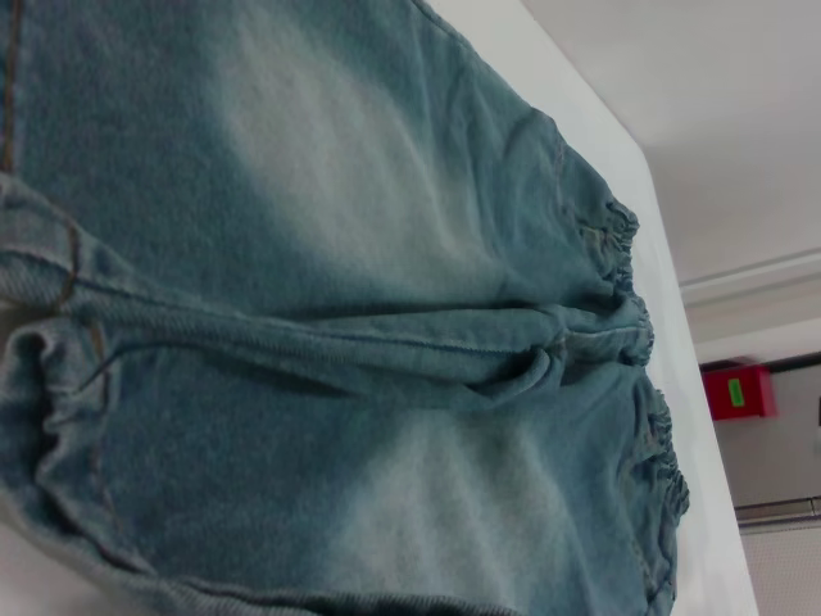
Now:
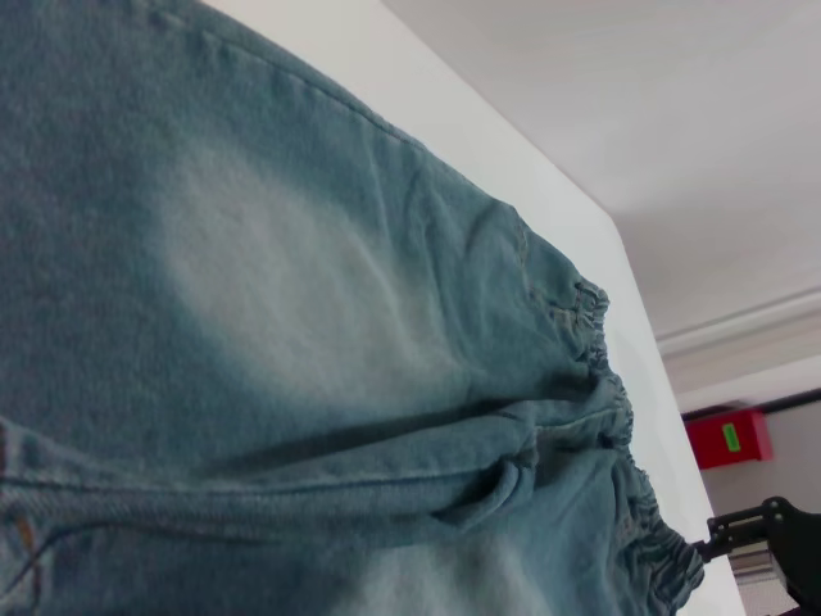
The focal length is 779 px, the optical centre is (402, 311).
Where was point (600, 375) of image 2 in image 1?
[625, 296]
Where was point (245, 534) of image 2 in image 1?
[298, 369]
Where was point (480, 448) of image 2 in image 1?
[515, 332]
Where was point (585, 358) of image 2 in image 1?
[611, 278]
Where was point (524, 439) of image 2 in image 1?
[555, 332]
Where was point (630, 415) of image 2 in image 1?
[651, 337]
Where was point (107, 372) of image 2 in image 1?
[166, 209]
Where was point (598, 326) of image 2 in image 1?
[626, 249]
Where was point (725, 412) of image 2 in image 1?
[732, 367]
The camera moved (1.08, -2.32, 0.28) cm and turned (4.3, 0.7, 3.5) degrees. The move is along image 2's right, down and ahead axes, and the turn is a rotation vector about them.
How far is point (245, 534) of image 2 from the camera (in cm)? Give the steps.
In image 1: (298, 369)
Lens distortion: small
Without the rotation = (298, 369) rotated by (-4.3, -0.7, -3.5) degrees = (293, 435)
Disparity in y = 435 − 534 = -99 px
Pixels from centre = 435 − 311 = 124 px
Depth = (focal length × move down − pixels from centre × move ahead) ÷ disparity = (779 × (-2.32) − 124 × 0.28) ÷ (-99) = (-1807.28 − 34.72) ÷ (-99) = -1842 ÷ (-99) = 18.6 cm
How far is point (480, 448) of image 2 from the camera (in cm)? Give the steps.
In image 1: (515, 332)
Lens distortion: small
Without the rotation = (515, 332) rotated by (-4.3, -0.7, -3.5) degrees = (509, 384)
Disparity in y = 384 − 448 = -64 px
Pixels from centre = 384 − 311 = 73 px
Depth = (focal length × move down − pixels from centre × move ahead) ÷ disparity = (779 × (-2.32) − 73 × 0.28) ÷ (-64) = (-1807.28 − 20.44) ÷ (-64) = -1827.72 ÷ (-64) = 28.6 cm
